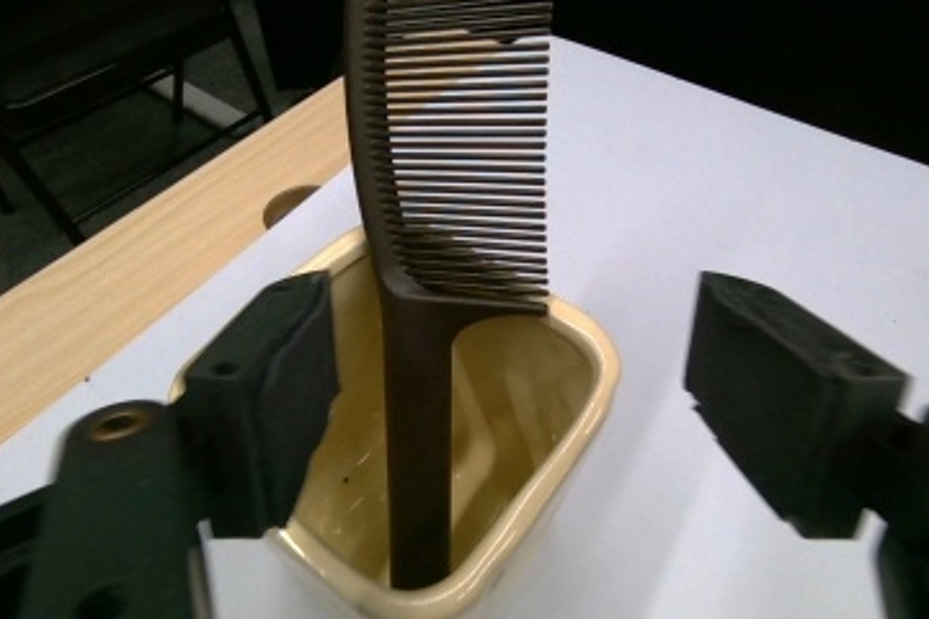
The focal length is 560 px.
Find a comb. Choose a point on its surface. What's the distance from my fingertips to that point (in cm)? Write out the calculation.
Where the fingertips would meet: pixel (525, 341), depth ≈ 11.2 cm
Comb: pixel (445, 58), depth ≈ 11.2 cm
Forward = object depth - fingertip depth = 11.2 - 11.2 = 0.0 cm
Right of the fingertips ≈ -1.6 cm
Down from the fingertips ≈ -5.7 cm
Straight-line distance = √(forward² + right² + down²) = √(0.0² + (-1.6)² + (-5.7)²) = 5.9 cm
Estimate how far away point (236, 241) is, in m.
0.326
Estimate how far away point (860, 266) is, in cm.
30.7
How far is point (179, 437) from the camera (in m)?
0.069
